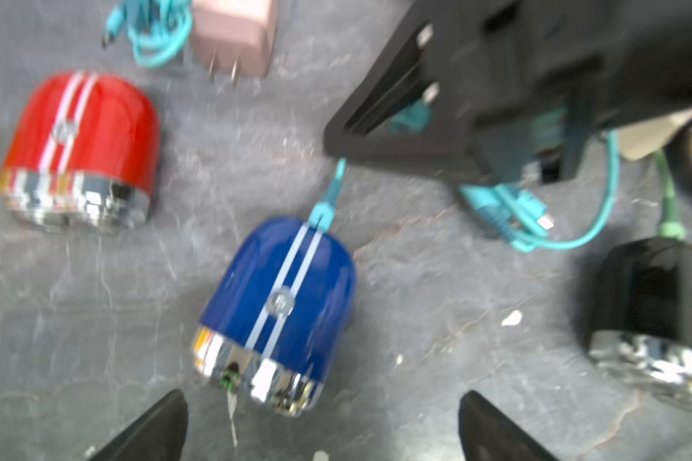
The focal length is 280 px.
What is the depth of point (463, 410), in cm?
9.1
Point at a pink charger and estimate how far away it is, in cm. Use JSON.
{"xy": [233, 25], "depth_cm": 14.8}
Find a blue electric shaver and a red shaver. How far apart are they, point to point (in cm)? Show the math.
Blue electric shaver: pixel (281, 300), depth ≈ 10.3 cm
Red shaver: pixel (85, 138), depth ≈ 11.9 cm
Gap across the image ≈ 10.5 cm
Depth gap = 11.9 - 10.3 = 1.6 cm
Straight-line distance = √(gap across the image² + depth gap²) = √(10.5² + 1.6²) = 10.6 cm
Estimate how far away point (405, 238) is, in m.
0.154
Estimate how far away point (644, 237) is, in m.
0.166
